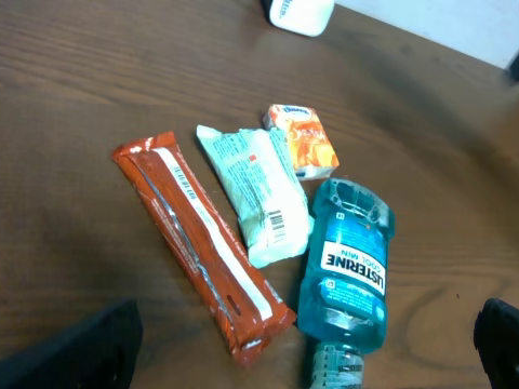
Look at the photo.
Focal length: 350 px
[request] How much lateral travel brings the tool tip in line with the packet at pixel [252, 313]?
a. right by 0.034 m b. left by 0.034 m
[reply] b.
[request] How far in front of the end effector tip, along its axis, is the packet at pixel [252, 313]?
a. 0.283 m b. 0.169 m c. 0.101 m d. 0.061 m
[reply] c.
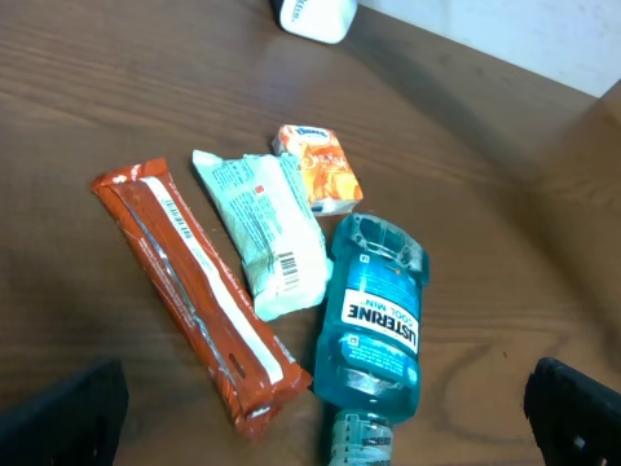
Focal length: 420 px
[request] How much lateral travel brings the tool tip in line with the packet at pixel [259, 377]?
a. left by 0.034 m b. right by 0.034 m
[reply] a.
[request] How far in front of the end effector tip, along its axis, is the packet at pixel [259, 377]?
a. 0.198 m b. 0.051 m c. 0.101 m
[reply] c.
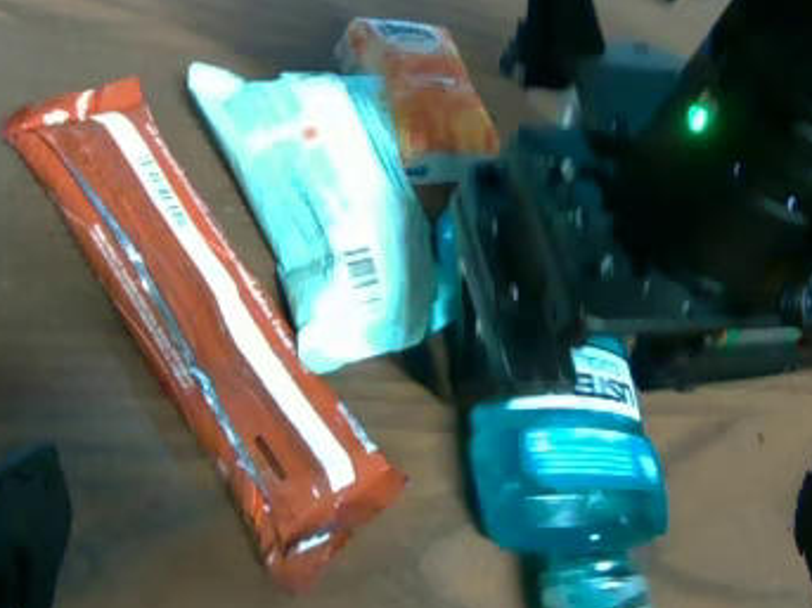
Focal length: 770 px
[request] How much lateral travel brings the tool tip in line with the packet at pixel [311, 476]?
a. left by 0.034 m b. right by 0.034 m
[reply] a.
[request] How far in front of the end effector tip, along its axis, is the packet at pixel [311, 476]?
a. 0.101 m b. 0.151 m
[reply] a.
